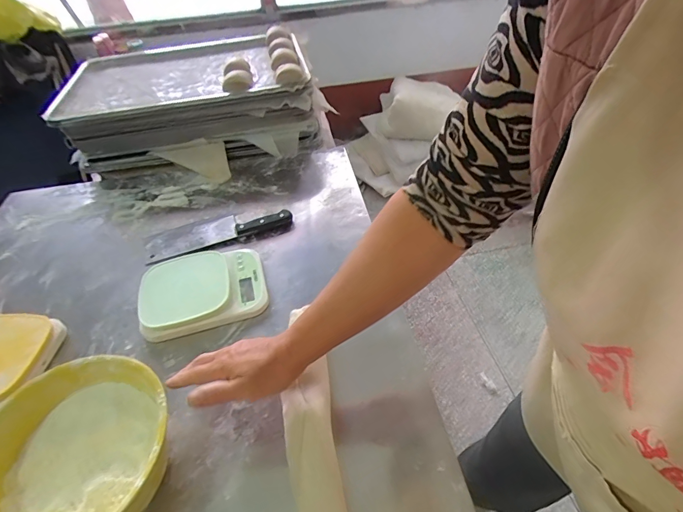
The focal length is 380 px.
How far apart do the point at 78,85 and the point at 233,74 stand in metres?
0.454

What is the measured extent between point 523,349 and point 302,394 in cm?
115.9

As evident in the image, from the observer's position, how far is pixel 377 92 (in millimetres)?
2168

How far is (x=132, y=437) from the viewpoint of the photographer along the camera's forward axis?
1.458 ft

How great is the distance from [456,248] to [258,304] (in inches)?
13.94

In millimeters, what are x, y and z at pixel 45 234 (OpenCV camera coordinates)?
(-603, -44, 783)

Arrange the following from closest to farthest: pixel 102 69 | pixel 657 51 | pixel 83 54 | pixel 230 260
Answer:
pixel 657 51 < pixel 230 260 < pixel 102 69 < pixel 83 54

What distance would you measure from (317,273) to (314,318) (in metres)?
0.259

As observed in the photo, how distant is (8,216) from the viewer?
85.0cm

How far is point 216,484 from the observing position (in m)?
0.444

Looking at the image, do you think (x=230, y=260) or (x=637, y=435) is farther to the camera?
(x=230, y=260)

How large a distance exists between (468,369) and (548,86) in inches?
50.05

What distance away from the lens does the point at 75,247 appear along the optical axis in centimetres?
74.4

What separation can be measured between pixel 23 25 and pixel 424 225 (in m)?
2.274

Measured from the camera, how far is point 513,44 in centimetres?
23.0

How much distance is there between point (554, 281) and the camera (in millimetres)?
230

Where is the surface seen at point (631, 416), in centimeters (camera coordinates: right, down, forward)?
(14.1, 7.8, 18.7)

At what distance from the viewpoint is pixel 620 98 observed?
6.44 inches

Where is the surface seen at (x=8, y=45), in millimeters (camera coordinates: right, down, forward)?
(-1477, -933, 1704)

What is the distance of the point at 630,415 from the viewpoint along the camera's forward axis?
0.618ft

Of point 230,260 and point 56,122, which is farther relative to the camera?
point 56,122

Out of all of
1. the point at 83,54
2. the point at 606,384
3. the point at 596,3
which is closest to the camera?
the point at 596,3

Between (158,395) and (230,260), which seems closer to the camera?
(158,395)
